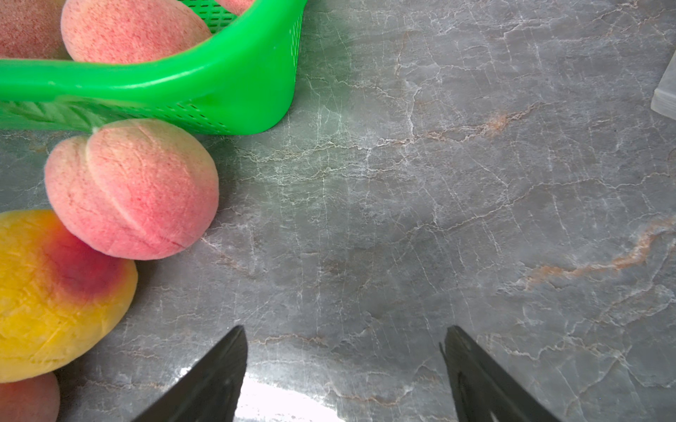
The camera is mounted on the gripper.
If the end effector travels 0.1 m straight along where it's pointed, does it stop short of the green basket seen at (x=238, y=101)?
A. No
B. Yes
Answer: A. No
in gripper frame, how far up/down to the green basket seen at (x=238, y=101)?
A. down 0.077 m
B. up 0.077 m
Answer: B. up 0.077 m
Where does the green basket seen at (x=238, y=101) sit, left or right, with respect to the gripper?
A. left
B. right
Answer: A. left
